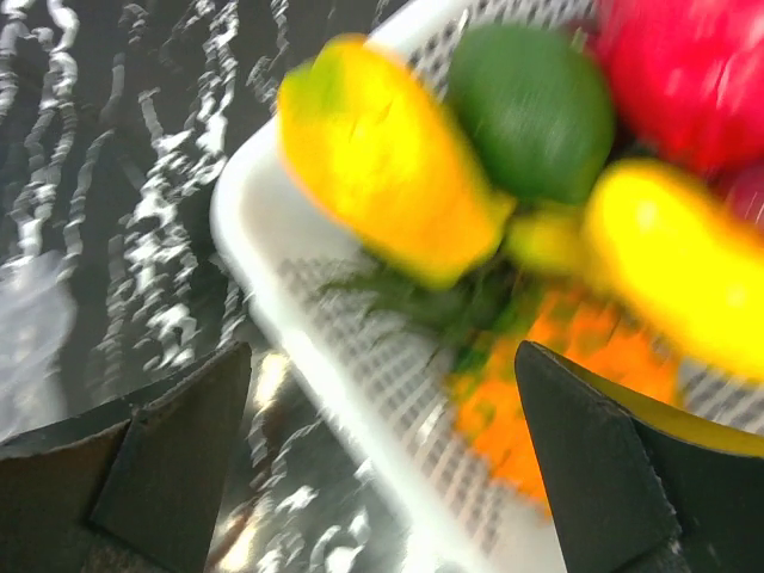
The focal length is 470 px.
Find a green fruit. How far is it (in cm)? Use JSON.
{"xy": [529, 98], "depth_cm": 18.4}
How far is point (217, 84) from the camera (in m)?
0.339
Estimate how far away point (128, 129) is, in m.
0.345
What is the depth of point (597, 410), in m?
0.092
